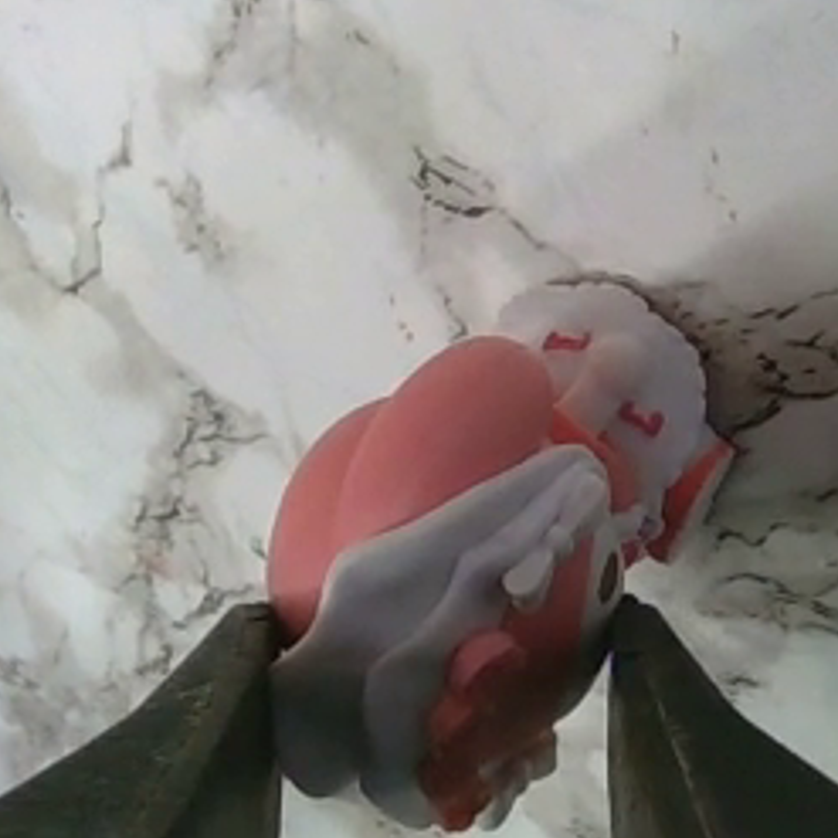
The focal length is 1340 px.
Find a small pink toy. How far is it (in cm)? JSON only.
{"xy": [466, 524], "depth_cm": 12.2}
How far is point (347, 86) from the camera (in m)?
0.173
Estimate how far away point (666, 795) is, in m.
0.093
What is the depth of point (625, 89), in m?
0.144
